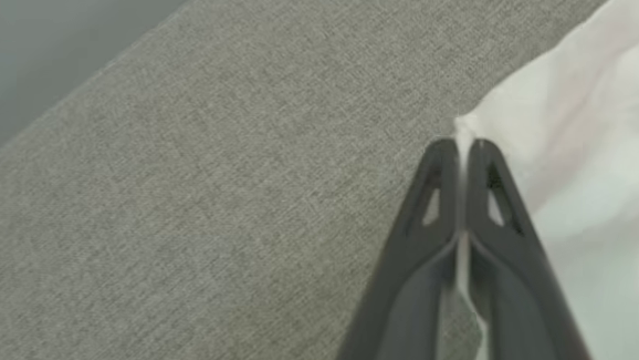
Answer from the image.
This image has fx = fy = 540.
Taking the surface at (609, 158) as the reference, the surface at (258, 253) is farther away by 3.5 cm.
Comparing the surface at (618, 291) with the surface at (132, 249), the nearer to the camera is the surface at (618, 291).
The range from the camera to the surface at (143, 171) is 19.4 cm.
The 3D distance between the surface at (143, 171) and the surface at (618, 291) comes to 15.2 cm.
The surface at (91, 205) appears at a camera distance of 19.6 cm.
